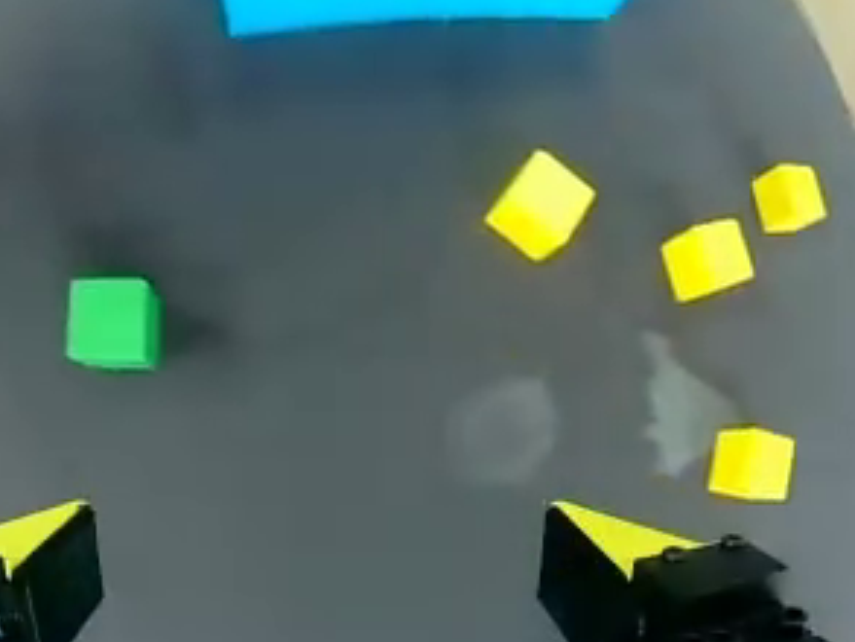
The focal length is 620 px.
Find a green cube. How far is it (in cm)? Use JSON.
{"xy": [112, 325], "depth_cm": 21.3}
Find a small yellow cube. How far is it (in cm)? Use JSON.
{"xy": [710, 258], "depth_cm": 24.8}
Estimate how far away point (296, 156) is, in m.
0.27
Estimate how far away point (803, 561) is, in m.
0.24
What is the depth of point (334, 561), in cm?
22.9
